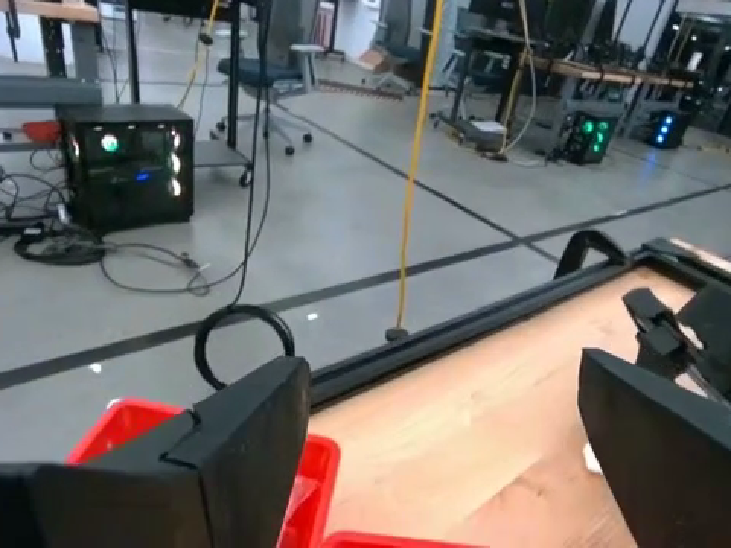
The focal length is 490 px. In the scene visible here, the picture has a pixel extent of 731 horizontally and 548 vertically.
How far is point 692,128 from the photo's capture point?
5340mm

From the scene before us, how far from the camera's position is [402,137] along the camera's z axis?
170.63 inches

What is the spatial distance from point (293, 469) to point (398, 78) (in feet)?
20.765

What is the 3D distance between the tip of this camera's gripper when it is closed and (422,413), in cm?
25.3

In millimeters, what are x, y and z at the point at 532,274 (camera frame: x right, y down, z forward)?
(852, 4, 2467)

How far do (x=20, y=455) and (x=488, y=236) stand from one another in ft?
7.489

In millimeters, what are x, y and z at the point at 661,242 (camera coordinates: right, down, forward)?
(421, -45, 673)

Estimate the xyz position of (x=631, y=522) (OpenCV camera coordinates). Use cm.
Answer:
(4.7, 4.4, 8.3)

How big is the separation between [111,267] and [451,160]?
2.737 m

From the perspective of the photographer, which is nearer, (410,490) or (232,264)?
(410,490)

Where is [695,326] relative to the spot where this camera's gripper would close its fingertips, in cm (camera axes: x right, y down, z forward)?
(17.9, 1.1, 17.1)

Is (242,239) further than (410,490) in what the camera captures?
Yes

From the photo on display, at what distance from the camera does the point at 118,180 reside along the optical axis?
219.9 cm

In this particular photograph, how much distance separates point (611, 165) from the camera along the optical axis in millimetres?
4634

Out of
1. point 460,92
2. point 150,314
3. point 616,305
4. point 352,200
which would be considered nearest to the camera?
point 616,305

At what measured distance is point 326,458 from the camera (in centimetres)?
24.0

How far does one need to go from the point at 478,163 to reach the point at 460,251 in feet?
5.621

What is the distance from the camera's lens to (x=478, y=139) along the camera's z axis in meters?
4.353

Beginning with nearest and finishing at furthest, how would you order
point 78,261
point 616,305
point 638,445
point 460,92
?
point 638,445
point 616,305
point 78,261
point 460,92

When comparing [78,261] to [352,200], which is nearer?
[78,261]

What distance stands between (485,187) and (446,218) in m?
0.734

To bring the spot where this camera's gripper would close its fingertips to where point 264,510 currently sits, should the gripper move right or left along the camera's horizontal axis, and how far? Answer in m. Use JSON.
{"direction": "left", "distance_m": 0.033}

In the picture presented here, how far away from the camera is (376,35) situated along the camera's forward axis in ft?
19.817

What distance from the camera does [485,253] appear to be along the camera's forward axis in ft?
8.556

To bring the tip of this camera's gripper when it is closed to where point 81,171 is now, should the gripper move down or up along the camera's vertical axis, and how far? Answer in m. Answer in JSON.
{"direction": "up", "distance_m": 0.445}

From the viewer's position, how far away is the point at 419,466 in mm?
307

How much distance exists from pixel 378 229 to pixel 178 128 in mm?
1075
